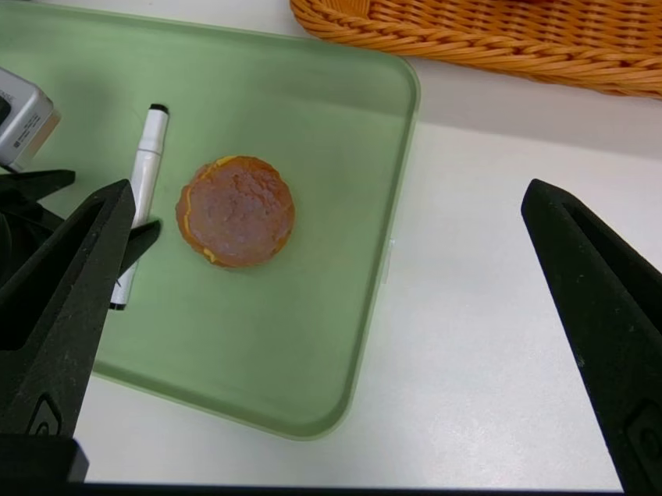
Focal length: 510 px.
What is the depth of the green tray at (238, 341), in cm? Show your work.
True size ≈ 27.4 cm
Opposite edges: (122, 381), (197, 26)
Size in pixels = sqrt((197 - 122)^2 + (381 - 26)^2) = 363 px
Distance = focal length * true size / size in pixels = 510 * 27.4 / 363 = 38.5 cm
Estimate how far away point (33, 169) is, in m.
0.405
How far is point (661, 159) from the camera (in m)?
0.323
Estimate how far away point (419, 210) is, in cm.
34.5
